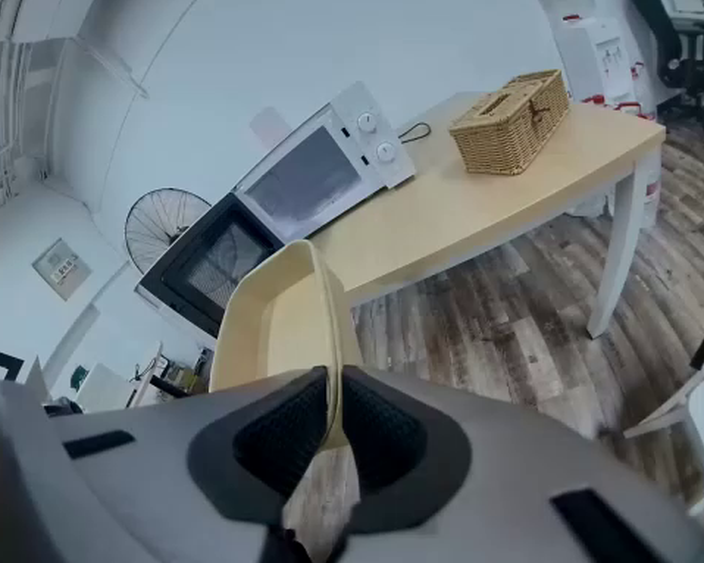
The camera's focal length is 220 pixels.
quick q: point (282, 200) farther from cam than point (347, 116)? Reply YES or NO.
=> YES.
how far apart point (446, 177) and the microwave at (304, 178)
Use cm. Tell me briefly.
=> Just about 36.2 cm.
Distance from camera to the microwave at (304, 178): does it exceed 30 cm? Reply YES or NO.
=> YES.
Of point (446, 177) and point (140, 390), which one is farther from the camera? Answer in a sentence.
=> That's point (140, 390).
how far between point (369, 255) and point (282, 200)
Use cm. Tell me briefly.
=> Close to 34.7 cm.
